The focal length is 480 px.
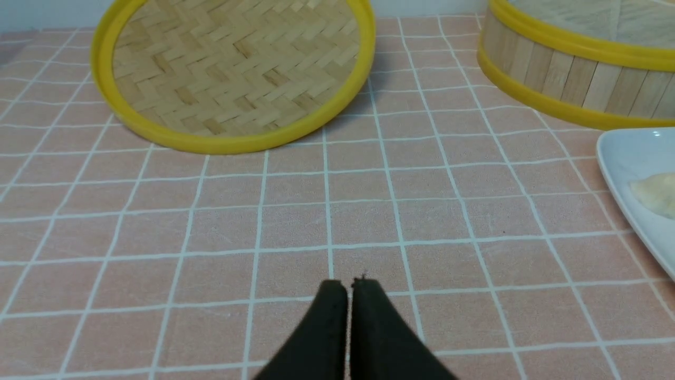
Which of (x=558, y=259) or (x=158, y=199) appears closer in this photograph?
(x=558, y=259)

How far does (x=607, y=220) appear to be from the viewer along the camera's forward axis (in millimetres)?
330

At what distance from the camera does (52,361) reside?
255 mm

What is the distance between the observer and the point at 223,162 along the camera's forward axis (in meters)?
0.381

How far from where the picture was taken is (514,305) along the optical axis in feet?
0.915

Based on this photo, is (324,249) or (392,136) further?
(392,136)

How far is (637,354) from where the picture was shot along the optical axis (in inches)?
10.05

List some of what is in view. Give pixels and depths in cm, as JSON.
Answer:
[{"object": "pink tiled cloth", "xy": [338, 211], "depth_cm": 33.8}]

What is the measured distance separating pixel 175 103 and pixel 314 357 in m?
0.389

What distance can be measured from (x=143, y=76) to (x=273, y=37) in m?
0.131

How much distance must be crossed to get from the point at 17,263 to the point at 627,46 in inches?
18.02

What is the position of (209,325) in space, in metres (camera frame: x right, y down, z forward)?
(-0.074, 0.073, 0.271)

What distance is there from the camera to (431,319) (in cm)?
27.3

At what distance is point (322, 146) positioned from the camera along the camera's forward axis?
397 millimetres

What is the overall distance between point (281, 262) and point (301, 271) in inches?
0.61

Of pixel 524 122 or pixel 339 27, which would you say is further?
pixel 339 27

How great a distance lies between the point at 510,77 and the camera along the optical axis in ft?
1.452

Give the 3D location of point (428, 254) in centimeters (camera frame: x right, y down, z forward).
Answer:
(5.8, 3.8, 30.8)
